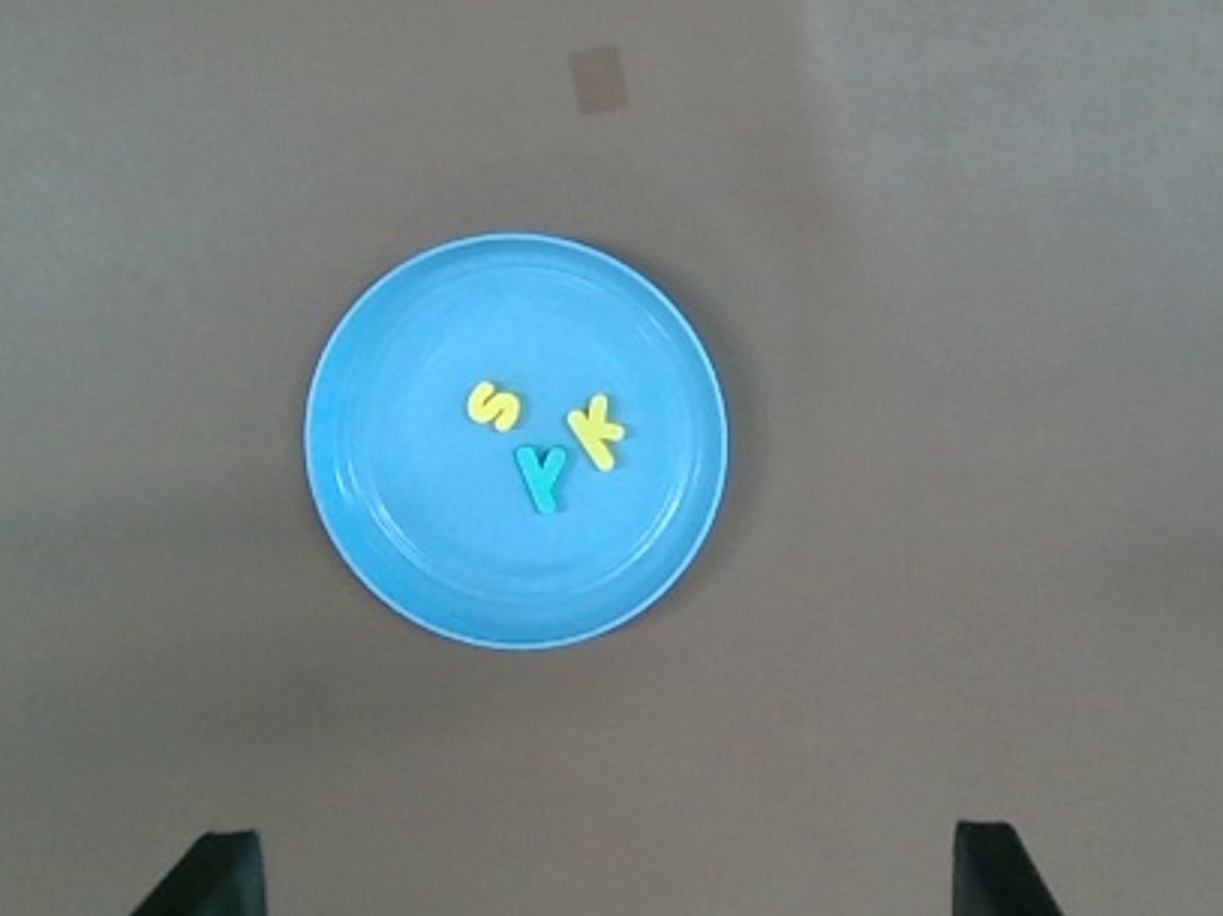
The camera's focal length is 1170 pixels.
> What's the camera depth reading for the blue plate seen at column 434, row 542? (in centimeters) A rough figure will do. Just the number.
57
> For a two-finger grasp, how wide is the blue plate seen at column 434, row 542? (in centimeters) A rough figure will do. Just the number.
20
